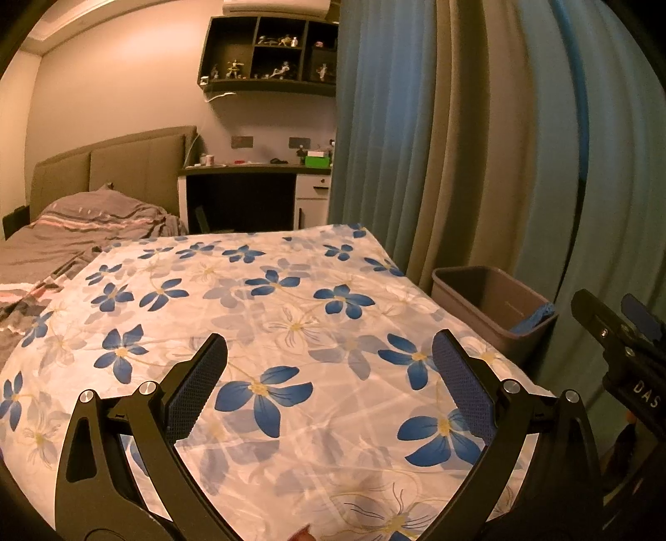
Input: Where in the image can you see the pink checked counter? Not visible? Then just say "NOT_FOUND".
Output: NOT_FOUND
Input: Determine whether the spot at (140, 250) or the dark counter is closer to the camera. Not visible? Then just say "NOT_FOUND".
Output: spot at (140, 250)
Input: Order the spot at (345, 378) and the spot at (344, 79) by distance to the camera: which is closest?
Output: spot at (345, 378)
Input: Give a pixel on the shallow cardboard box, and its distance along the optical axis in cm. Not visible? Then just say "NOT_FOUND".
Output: NOT_FOUND
